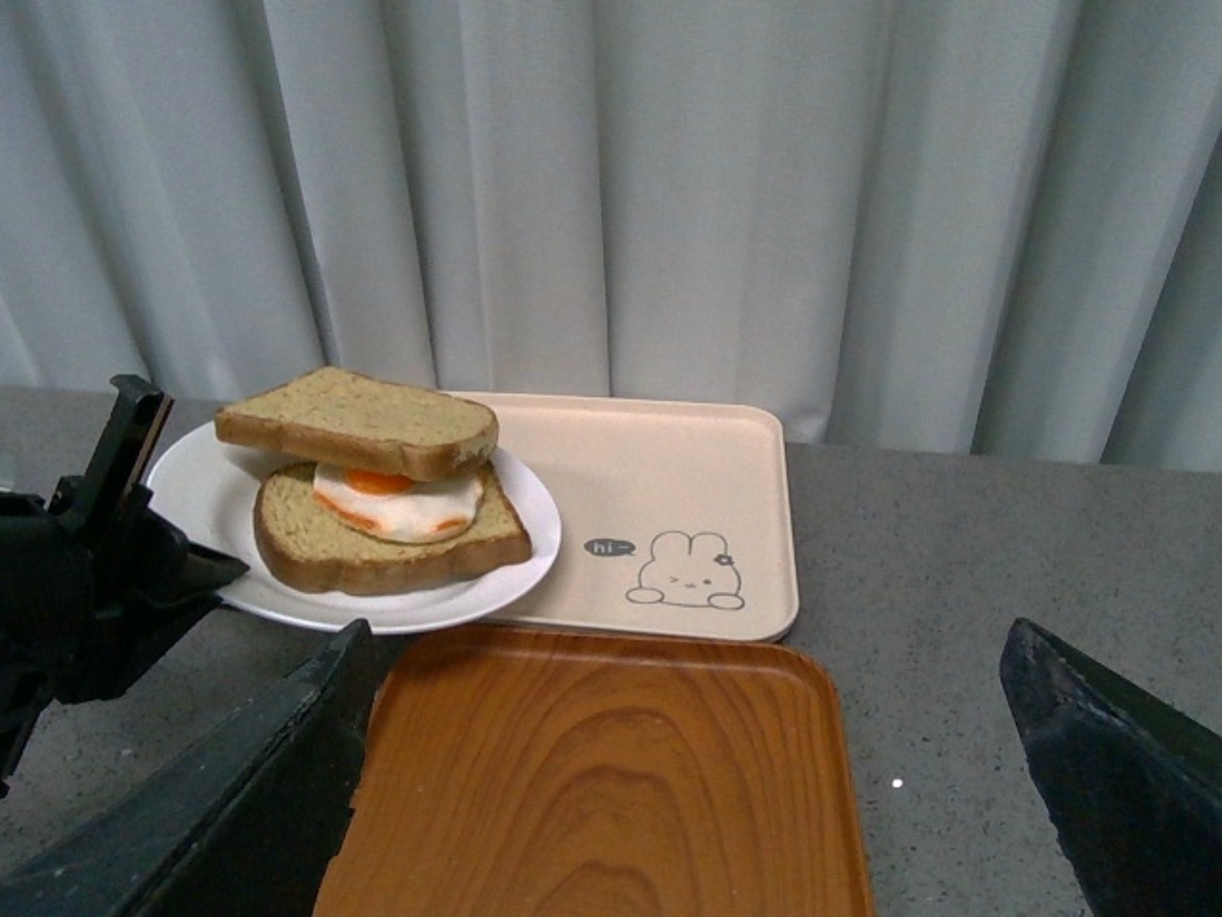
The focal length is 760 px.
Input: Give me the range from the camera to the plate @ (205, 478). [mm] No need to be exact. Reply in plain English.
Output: Looks like 446 mm.
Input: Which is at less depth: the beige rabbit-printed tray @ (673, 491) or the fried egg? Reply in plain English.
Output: The fried egg is closer to the camera.
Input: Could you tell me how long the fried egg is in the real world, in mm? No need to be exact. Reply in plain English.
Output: Maybe 87 mm.
